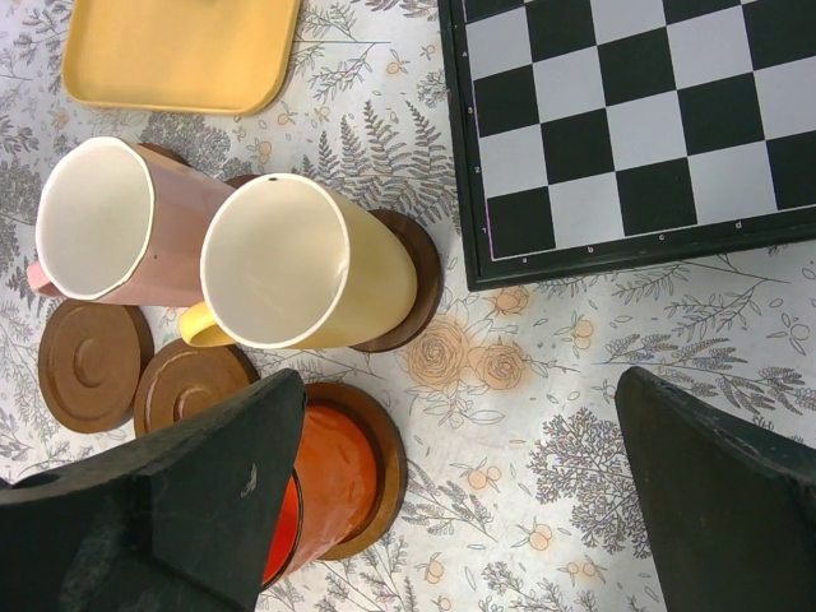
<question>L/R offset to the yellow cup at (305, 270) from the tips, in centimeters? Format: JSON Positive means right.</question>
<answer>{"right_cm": -8}</answer>
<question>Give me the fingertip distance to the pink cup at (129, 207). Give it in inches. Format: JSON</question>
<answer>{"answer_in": 10}</answer>
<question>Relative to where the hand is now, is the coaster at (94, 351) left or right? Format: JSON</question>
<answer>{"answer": "left"}</answer>
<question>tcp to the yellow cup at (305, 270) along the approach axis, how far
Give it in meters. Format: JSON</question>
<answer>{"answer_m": 0.12}</answer>
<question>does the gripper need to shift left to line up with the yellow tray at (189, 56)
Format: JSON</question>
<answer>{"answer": true}</answer>
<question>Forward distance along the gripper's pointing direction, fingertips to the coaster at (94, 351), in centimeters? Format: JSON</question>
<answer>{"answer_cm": 16}</answer>
